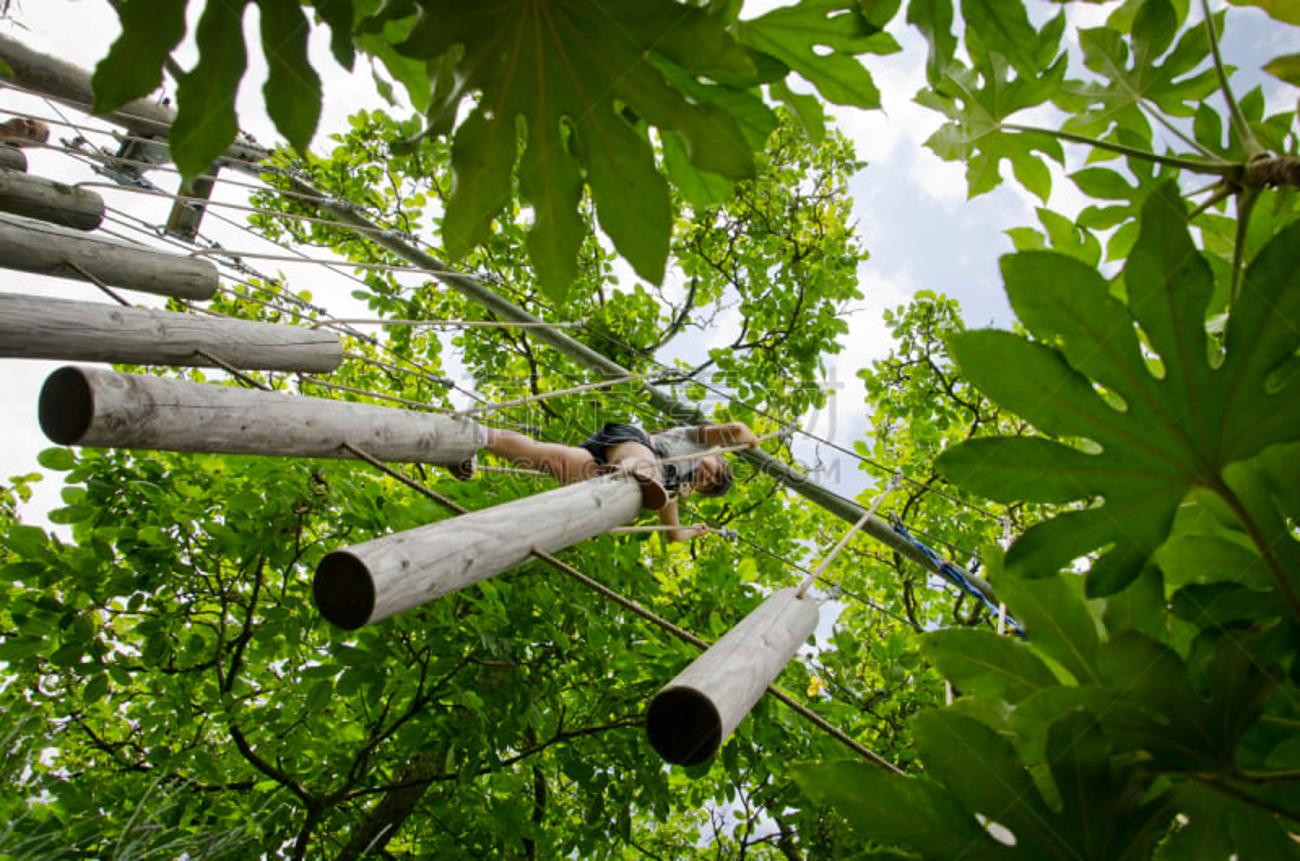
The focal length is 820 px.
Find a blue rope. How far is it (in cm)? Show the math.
Pixel: (953, 574)
Edge pixels: (889, 519), (1024, 636)
Size in the image = √((1024 - 889)² + (636 - 519)²) = 179 px
Physical size ≈ 70.2 cm
Depth = focal length · physical size / size in the image = 820 · 70.2 / 179 = 321.6 cm
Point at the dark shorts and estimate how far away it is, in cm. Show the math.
Pixel: (615, 439)
Edge pixels: (579, 444), (649, 436)
Size in the image = √((649 - 579)² + (444 - 436)²) = 70 px
Physical size ≈ 31.3 cm
Depth = focal length · physical size / size in the image = 820 · 31.3 / 70 = 366.7 cm
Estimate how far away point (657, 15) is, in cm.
129.8
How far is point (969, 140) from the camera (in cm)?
201.9
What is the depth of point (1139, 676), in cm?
122.5
